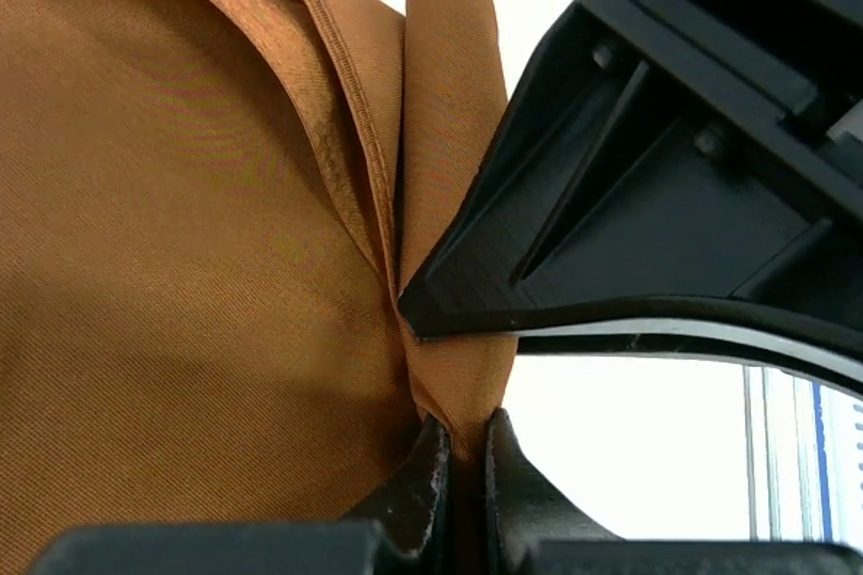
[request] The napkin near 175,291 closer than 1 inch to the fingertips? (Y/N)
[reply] N
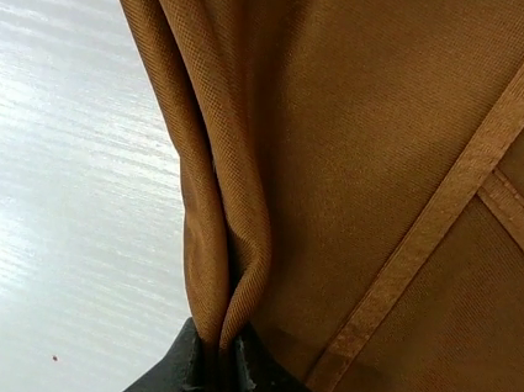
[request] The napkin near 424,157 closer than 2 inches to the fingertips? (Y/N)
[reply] N
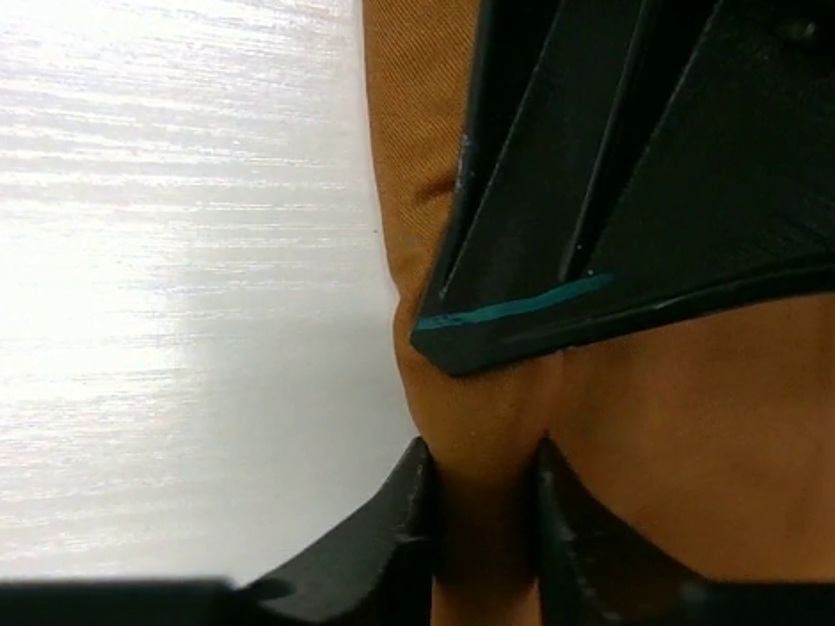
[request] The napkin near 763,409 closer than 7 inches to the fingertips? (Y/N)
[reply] Y
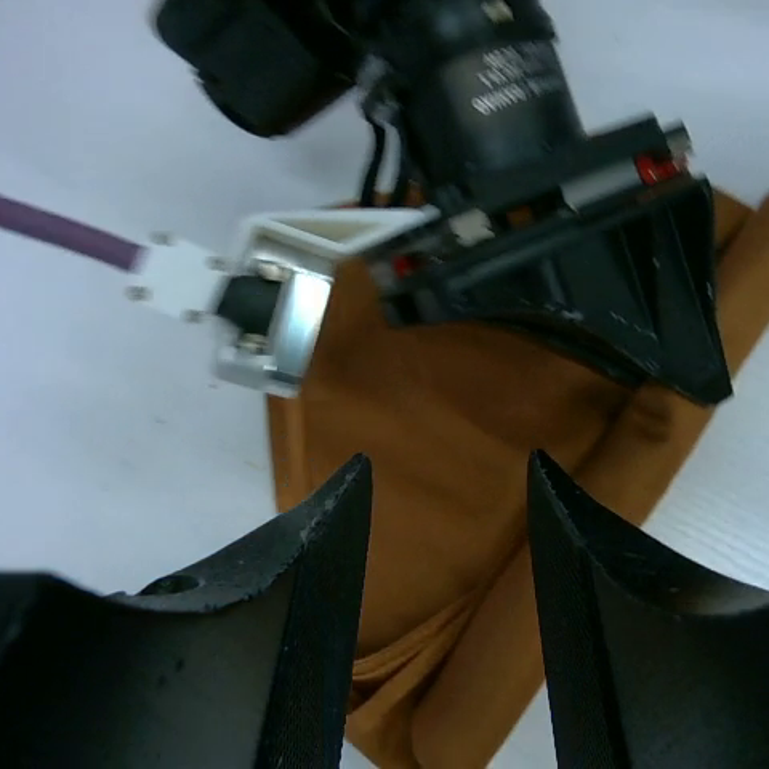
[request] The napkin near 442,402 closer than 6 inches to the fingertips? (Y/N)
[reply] Y
